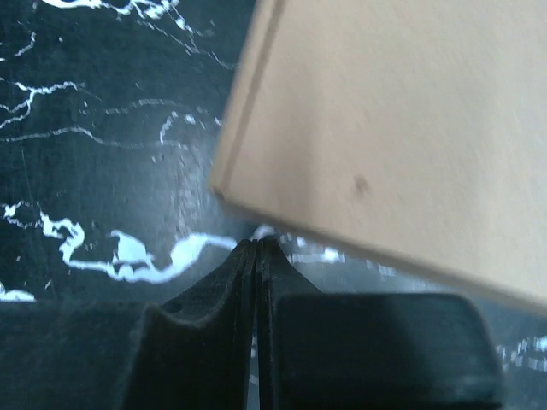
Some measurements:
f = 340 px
The real-world distance between pixel column 215, row 137 and pixel column 221, row 125 is approximately 0.6 centimetres.
The distance from pixel column 73, row 155 to pixel column 45, row 173 is 1.6 centimetres.
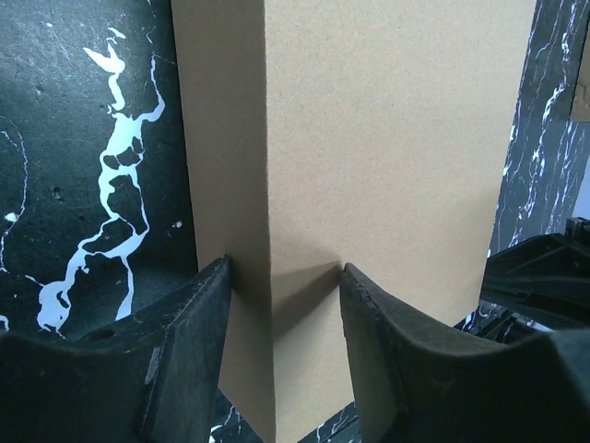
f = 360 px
The real-world distance between pixel column 200, row 161 and pixel column 254, row 237 is approximately 4.4 centimetres.
The distance from pixel column 517, row 24 to pixel column 404, row 126 is 10.3 centimetres.
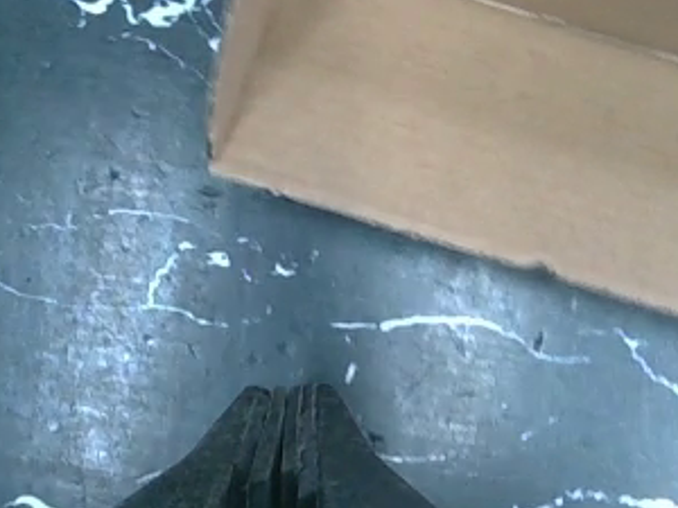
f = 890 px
The real-world distance between pixel column 125, row 1 and pixel column 441, row 244 is approximately 8.3 centimetres.
The distance from pixel column 557, row 375 to pixel column 342, row 1 is 8.8 centimetres.
